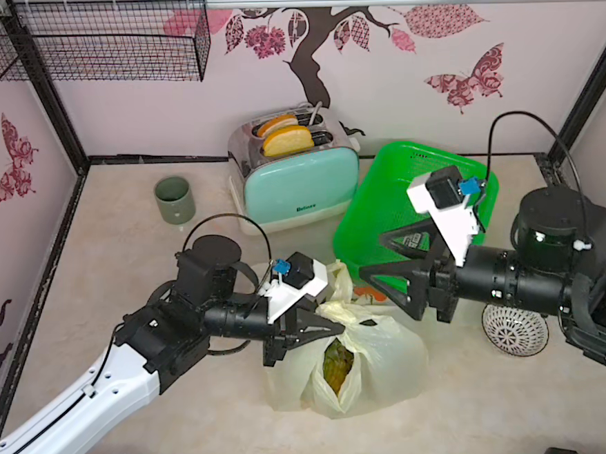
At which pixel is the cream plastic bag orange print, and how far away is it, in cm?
(389, 358), 65.5 cm
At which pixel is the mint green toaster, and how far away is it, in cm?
(270, 193), 97.7 cm
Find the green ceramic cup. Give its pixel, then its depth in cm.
(174, 196), 106.3 cm
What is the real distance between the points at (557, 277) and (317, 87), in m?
0.785
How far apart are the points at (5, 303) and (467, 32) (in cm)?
106.3
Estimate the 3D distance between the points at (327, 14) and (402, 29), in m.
0.160
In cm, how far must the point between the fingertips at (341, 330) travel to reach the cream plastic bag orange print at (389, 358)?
7.2
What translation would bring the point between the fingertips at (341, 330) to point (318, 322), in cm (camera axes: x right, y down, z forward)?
-3.2, -1.7, -2.8
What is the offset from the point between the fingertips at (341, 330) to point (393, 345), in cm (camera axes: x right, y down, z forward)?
6.6, 1.9, -0.2
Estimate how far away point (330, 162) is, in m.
0.987
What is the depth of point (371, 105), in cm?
118.0
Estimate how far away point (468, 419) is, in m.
0.847
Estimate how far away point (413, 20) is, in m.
1.009
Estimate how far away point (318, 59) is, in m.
1.078
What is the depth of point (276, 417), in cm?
84.4
